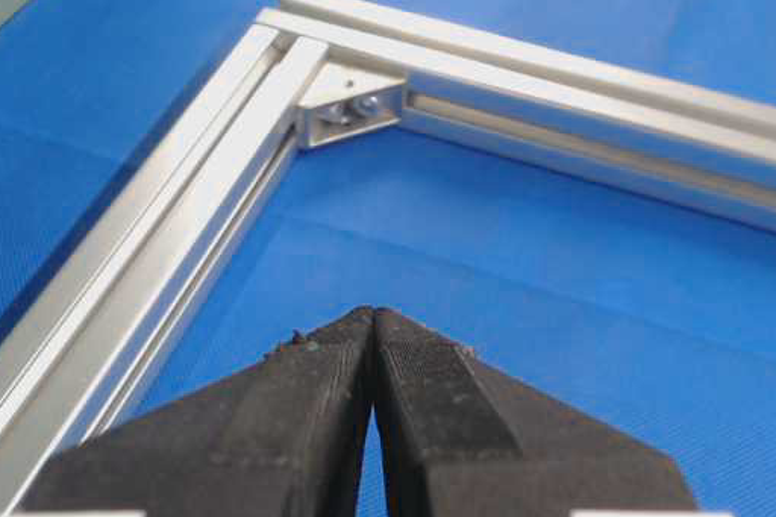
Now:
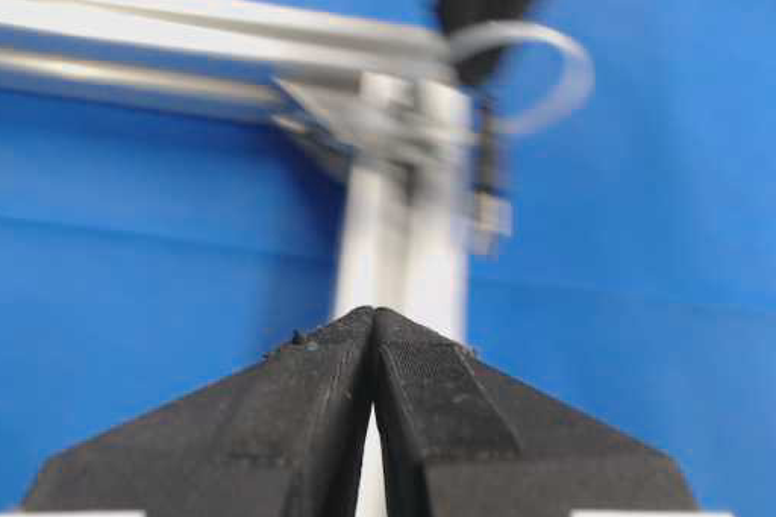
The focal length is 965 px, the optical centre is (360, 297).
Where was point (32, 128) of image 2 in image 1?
[649, 232]
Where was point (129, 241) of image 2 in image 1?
[759, 365]
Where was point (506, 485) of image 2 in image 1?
on the gripper
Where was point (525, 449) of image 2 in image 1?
on the gripper
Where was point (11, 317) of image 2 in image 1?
[655, 424]
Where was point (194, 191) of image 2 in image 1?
out of view
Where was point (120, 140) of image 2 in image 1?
[735, 256]
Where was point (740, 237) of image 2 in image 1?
out of view
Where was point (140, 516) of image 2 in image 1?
on the gripper
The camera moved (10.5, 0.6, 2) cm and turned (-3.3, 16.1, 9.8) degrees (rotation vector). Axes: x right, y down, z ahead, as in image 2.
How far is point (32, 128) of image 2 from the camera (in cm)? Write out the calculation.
Match in image 1: (649, 232)
Lens distortion: small
Corrected for the turn = (649, 232) rotated by (3.3, -16.1, -9.8) degrees = (353, 156)
Shift in x = 353 - 32 = 321 px
Pixels from centre = 353 - 360 = -7 px
Depth = (focal length * move right - pixels from centre * move ahead) / shift = (965 * 10.5 - (-7) * 2) / 321 = (10132.5 - (-14)) / 321 = 10146.5 / 321 = 31.6 cm
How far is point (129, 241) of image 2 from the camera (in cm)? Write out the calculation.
Match in image 1: (759, 365)
Lens distortion: small
Corrected for the turn = (759, 365) rotated by (3.3, -16.1, -9.8) degrees = (469, 265)
Shift in x = 469 - 129 = 340 px
Pixels from centre = 469 - 360 = 109 px
Depth = (focal length * move right - pixels from centre * move ahead) / shift = (965 * 10.5 - 109 * 2) / 340 = (10132.5 - 218) / 340 = 9914.5 / 340 = 29.2 cm
